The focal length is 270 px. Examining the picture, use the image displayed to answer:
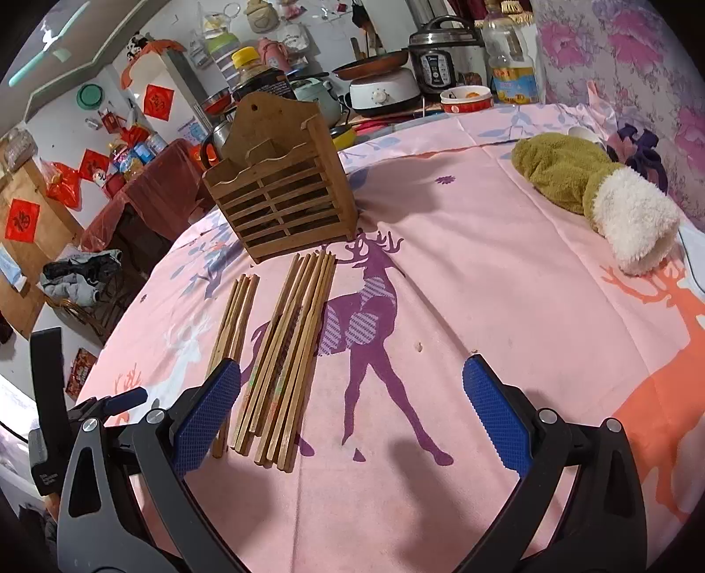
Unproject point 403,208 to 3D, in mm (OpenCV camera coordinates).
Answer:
(57, -83, 294)

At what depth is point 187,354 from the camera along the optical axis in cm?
25.6

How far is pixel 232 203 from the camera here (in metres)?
0.28

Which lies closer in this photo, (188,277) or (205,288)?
(205,288)

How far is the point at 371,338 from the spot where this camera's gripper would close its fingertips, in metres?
0.06

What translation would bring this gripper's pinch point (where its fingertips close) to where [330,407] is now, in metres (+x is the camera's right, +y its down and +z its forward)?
(-0.016, 0.046, 0.035)

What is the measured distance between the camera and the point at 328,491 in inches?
4.83

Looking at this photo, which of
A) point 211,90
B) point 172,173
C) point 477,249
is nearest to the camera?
point 477,249

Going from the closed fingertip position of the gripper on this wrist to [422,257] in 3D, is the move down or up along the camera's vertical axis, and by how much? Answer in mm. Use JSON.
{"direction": "up", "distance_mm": 58}

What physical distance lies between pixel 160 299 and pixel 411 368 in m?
0.45

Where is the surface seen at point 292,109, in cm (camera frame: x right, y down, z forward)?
(-6.8, -19.5, 25.5)

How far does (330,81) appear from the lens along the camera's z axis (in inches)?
28.88

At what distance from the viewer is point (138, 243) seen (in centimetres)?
182.7

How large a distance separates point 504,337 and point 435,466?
8.9 cm

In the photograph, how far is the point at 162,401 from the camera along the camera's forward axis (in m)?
0.22

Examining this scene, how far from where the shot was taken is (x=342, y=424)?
0.503 feet

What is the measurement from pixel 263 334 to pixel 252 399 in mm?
68

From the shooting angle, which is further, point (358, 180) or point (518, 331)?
point (358, 180)

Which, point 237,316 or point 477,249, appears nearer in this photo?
point 477,249

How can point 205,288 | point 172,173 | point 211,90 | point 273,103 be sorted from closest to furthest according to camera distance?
1. point 273,103
2. point 205,288
3. point 172,173
4. point 211,90

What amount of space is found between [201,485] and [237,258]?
29.9 cm

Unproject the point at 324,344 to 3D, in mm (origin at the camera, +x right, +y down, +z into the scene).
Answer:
(-22, 48, 204)

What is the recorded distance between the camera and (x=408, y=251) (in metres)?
0.24

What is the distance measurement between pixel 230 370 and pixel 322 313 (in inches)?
5.08

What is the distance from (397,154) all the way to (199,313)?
0.39 m

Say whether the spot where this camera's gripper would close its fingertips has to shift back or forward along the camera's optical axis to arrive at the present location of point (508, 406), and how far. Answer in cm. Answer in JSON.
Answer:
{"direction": "back", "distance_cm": 5.8}

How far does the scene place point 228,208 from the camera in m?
0.29
